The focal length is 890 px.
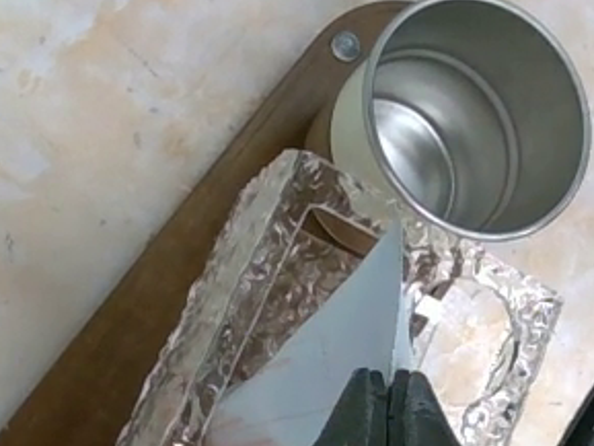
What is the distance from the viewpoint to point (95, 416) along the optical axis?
30.5cm

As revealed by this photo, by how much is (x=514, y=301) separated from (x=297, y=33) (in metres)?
0.163

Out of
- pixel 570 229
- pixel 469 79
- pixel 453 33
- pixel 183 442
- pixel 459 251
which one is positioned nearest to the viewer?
pixel 183 442

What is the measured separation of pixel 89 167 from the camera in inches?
13.59

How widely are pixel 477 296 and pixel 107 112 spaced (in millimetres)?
166

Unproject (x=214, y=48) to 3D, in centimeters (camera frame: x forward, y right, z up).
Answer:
(36.6, -3.2, 6.9)

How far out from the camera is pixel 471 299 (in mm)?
263

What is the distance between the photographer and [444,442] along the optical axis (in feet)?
0.349

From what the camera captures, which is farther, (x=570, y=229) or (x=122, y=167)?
(x=570, y=229)

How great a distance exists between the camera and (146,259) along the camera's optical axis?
1.048 feet

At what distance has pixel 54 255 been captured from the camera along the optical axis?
33.7cm

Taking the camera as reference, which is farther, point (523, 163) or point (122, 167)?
point (122, 167)

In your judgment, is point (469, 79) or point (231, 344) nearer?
point (231, 344)

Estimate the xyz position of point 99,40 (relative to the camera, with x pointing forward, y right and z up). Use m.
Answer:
(0.354, -0.074, 0.069)

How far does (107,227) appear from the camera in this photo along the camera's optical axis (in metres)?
0.343

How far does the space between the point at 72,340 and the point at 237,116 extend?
112mm

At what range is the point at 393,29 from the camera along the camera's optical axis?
267mm

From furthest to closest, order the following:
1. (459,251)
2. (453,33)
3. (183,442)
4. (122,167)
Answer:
(122,167), (453,33), (459,251), (183,442)

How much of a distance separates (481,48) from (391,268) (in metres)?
0.176

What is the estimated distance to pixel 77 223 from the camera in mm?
341

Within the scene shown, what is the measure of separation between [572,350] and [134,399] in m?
0.196

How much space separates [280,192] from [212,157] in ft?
0.351

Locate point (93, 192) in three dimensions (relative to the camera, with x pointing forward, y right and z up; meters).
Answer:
(0.344, -0.075, 0.011)
